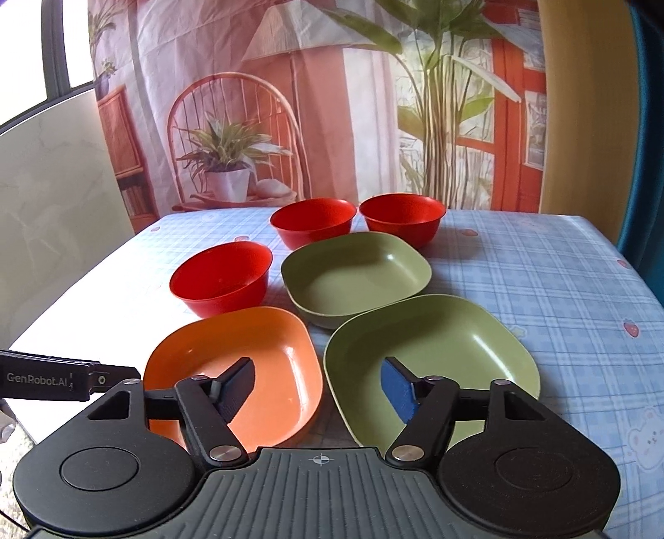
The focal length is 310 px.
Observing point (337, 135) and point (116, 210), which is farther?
point (116, 210)

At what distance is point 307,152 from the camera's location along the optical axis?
25.47 inches

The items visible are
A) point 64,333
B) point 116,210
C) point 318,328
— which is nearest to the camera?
point 318,328

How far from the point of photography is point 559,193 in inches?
18.33

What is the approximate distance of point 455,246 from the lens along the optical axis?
0.40 meters

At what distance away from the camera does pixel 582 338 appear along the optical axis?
0.22 meters

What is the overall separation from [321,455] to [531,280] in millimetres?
369

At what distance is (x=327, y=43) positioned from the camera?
1.562ft

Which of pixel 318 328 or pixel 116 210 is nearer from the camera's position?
pixel 318 328

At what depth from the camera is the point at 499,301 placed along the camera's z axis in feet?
0.97

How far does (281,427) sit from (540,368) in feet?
0.74

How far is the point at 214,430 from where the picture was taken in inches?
2.57

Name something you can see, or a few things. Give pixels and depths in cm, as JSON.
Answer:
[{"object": "orange plate", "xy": [249, 348], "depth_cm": 26.6}]

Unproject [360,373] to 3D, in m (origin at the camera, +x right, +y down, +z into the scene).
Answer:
(0.035, 0.067, 0.241)

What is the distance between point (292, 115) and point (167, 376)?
589mm

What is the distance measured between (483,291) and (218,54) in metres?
0.73

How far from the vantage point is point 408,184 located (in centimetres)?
60.8

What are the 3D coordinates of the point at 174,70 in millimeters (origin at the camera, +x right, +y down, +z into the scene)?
(-374, -578, 605)
